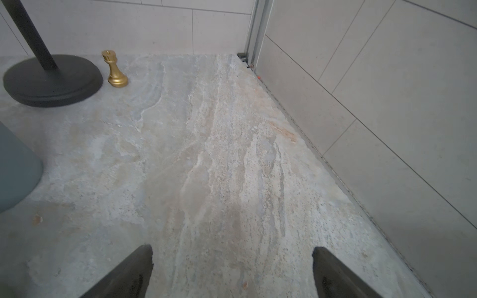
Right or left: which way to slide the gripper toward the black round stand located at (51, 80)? left
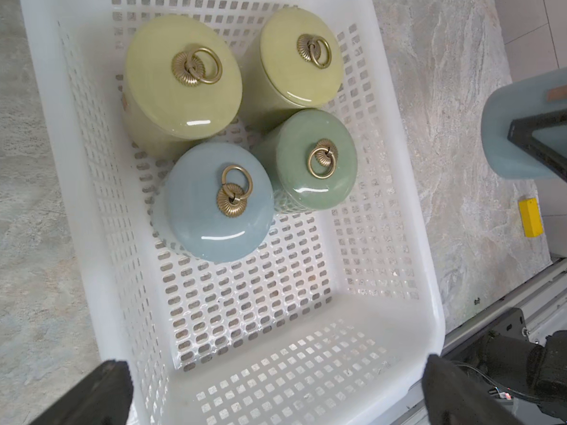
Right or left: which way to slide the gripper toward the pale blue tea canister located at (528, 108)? right
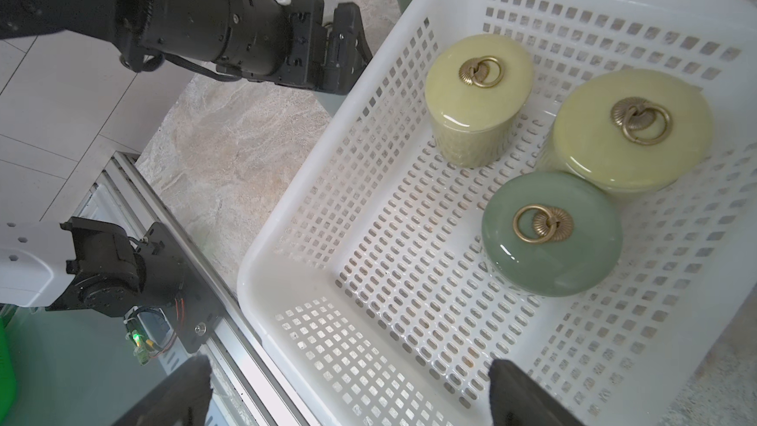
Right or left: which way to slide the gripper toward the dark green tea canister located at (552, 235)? right
